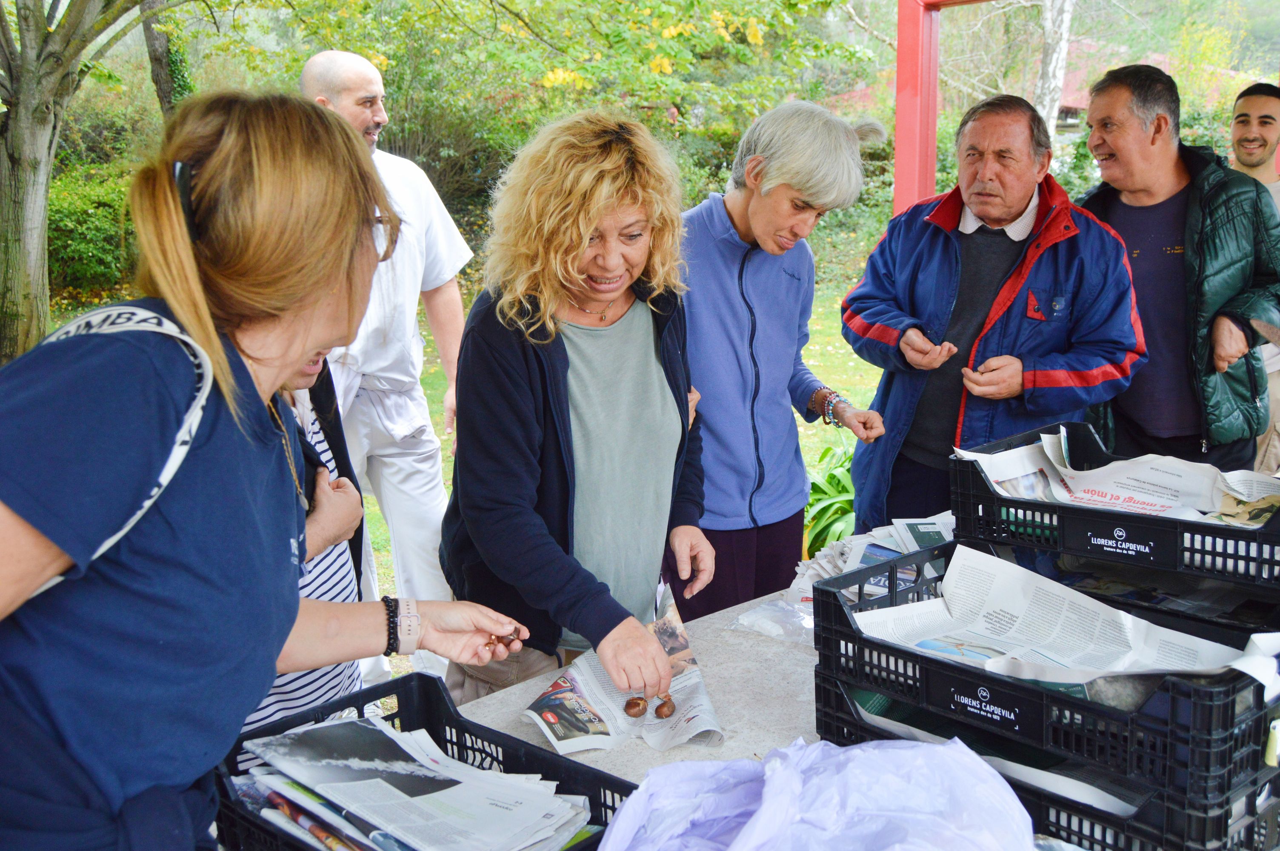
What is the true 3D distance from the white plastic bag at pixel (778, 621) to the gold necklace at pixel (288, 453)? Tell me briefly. It comes to 0.89 m.
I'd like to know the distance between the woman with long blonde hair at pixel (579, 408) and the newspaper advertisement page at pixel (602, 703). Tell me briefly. Best guess: 0.43 m.
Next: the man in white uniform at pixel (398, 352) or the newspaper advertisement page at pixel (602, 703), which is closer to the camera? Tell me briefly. The newspaper advertisement page.
